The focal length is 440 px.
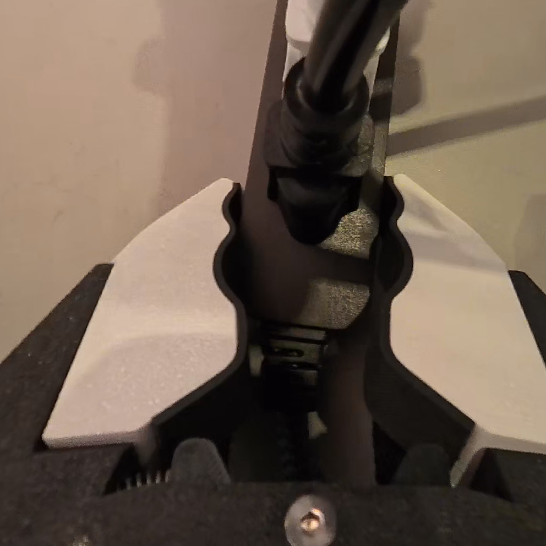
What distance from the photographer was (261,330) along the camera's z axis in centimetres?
12.3

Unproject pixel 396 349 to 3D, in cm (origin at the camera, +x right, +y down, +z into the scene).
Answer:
(2.1, 1.2, 7.5)

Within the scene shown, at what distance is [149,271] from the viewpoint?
0.309ft

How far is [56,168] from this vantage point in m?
0.153

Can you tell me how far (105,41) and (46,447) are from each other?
0.464 feet

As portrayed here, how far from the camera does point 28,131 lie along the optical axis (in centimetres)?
15.5

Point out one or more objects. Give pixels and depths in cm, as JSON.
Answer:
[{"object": "power strip", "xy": [302, 262], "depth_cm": 11.7}]

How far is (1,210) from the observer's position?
0.502 ft

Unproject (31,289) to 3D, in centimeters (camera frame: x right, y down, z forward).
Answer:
(-7.4, 0.3, 15.0)

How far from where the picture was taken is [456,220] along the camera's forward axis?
0.104m

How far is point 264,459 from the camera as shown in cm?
13.8

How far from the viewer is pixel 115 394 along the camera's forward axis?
0.073 metres
